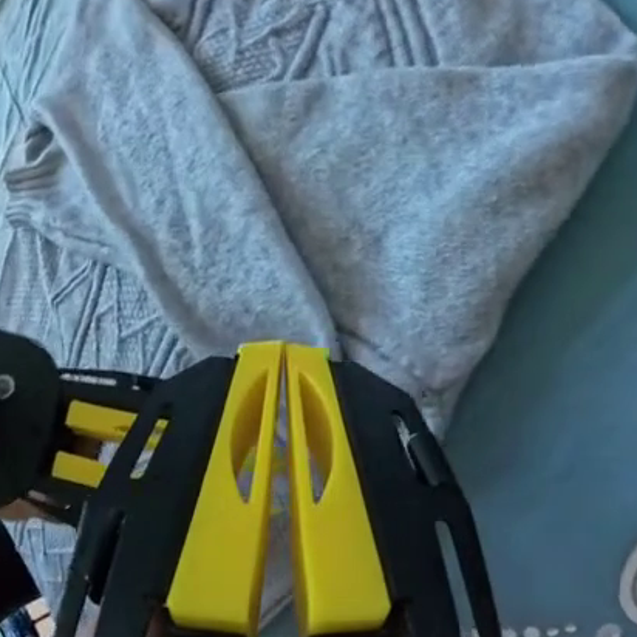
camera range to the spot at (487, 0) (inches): 8.8
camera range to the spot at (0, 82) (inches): 21.9
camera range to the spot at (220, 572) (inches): 2.4
